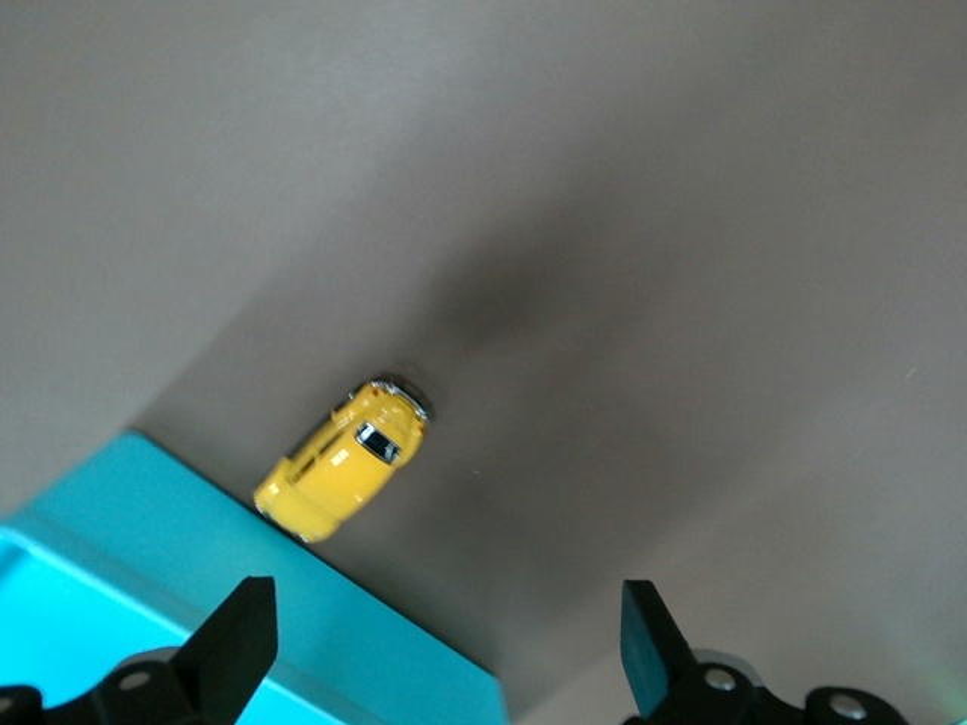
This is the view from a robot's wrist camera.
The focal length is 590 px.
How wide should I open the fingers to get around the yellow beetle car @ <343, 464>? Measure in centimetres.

The yellow beetle car @ <343, 464> is roughly 4.8 cm across.

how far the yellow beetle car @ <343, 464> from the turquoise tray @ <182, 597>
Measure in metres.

The yellow beetle car @ <343, 464> and the turquoise tray @ <182, 597> are 0.093 m apart.

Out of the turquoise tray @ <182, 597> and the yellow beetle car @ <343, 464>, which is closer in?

Measured from the camera, the closer of the turquoise tray @ <182, 597> and the yellow beetle car @ <343, 464> is the turquoise tray.

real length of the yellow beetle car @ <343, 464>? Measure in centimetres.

Based on the photo, the length of the yellow beetle car @ <343, 464> is estimated at 10.4 cm.

